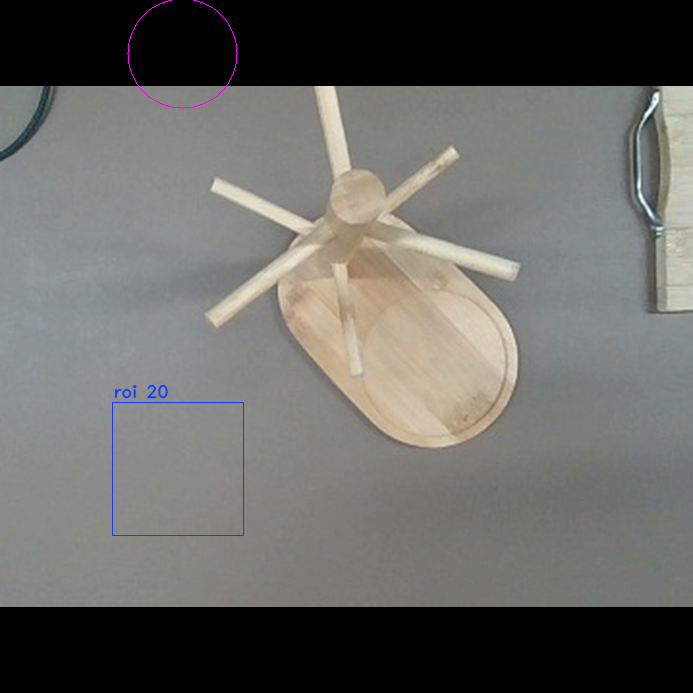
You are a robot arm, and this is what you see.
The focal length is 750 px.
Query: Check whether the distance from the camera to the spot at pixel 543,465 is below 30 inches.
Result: yes
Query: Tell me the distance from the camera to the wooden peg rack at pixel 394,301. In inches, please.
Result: 24.2 inches
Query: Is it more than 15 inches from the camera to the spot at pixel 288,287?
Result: yes
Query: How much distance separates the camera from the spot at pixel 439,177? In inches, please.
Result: 24.7 inches
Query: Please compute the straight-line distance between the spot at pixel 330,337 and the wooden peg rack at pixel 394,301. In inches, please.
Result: 2.3 inches
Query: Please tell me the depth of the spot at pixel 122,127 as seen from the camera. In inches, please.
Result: 24.0 inches
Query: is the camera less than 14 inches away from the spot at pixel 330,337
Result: no
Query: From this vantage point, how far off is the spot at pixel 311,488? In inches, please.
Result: 24.5 inches
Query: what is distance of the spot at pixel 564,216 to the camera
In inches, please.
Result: 25.0 inches
